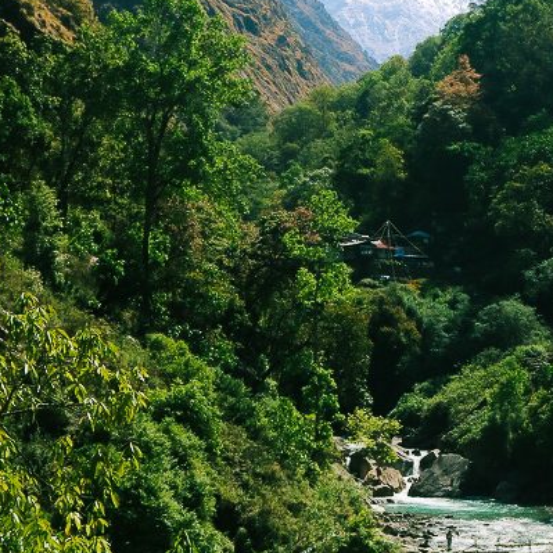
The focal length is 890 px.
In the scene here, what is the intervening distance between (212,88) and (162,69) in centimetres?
184

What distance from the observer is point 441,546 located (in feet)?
105

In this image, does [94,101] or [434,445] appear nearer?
[94,101]

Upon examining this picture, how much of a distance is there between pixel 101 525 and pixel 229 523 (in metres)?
16.1

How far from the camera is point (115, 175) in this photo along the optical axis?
125 feet

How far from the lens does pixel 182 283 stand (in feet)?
114

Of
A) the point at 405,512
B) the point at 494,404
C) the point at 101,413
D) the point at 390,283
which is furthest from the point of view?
the point at 390,283

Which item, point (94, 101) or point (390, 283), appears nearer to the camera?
point (94, 101)

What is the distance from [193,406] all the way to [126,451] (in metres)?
5.23

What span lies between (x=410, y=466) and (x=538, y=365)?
381 inches

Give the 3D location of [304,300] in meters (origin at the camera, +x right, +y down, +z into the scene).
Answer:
(1.08, 0.90, 34.28)

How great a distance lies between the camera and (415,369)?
2669 inches

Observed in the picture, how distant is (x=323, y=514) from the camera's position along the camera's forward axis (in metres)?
26.2

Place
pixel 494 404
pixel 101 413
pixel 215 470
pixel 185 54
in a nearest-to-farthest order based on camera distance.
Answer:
pixel 101 413
pixel 215 470
pixel 185 54
pixel 494 404

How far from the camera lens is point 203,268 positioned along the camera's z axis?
113 ft

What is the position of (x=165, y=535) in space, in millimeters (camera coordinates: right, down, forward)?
(-2420, 5684, 19738)

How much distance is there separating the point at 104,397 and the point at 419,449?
5081cm

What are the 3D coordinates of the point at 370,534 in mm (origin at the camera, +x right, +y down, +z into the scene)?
(2694, 7360, 25334)

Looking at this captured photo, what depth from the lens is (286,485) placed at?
26.3 meters

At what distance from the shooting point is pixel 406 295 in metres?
70.7

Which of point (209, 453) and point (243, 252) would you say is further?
point (243, 252)

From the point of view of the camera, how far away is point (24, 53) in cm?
3883

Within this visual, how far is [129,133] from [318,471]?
14.7 meters
